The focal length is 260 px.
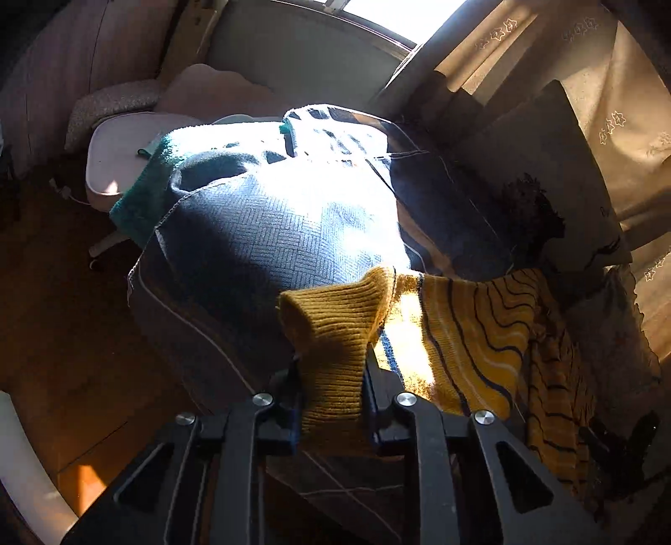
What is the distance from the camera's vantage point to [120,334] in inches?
22.23

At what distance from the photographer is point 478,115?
40.7 cm

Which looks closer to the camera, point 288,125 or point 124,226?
point 124,226

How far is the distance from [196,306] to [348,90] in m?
0.72

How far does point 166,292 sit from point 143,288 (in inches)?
1.02

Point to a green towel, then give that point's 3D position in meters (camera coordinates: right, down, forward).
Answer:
(146, 188), at (-0.144, -0.071, 0.150)

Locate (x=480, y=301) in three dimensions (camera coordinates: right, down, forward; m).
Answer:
(0.137, 0.018, 0.214)

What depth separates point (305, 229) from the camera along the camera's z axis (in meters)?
0.14

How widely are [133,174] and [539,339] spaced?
2.694 feet

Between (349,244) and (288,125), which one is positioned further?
(288,125)

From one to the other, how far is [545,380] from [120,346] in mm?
965

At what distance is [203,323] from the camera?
123 mm

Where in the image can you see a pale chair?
(122, 142)

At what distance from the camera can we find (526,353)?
24.2cm

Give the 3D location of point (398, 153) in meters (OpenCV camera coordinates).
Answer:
(0.084, -0.170, 0.303)

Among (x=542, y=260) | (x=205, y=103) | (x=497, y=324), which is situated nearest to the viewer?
(x=497, y=324)

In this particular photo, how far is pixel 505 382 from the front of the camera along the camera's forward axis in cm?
14.5

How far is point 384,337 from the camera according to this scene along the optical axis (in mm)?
134

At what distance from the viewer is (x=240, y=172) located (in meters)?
0.14
